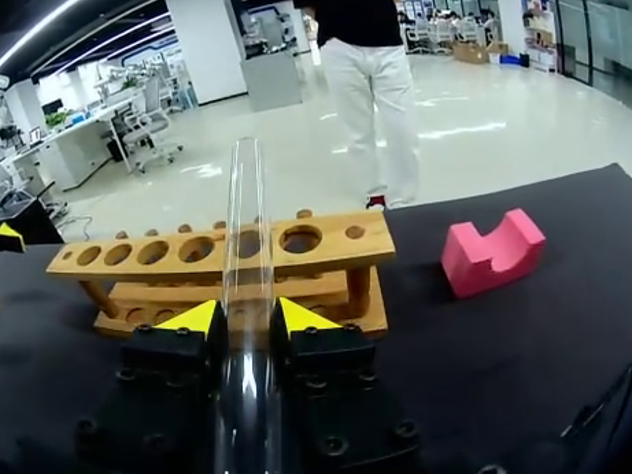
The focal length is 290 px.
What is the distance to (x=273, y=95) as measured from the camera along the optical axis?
3378 mm

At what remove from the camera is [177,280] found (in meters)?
0.144

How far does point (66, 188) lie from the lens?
2.597 metres

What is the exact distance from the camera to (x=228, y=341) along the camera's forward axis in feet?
0.339

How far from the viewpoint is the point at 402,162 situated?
4.265 feet

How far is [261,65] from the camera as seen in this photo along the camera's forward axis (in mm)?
3105

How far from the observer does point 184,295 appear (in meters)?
0.219

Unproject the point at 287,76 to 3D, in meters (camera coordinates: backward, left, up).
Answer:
(-3.249, 0.299, 2.023)

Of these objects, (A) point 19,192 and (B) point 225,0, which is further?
(B) point 225,0

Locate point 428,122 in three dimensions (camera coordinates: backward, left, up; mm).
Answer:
(-2396, -1083, 998)

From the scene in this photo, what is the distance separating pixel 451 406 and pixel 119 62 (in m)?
6.976

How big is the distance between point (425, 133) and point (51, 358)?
2.570 meters

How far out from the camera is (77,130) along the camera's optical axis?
249.1 centimetres

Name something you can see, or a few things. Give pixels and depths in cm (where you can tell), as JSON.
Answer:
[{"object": "pink notched block", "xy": [492, 255], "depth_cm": 19.3}, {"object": "clear test tube", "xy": [244, 234]}, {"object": "rack", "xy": [206, 267], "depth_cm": 14.1}]

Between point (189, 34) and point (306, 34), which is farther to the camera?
point (306, 34)

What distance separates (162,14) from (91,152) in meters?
3.534

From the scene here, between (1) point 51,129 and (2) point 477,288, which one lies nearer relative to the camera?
(2) point 477,288

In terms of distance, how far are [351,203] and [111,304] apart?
5.063 feet
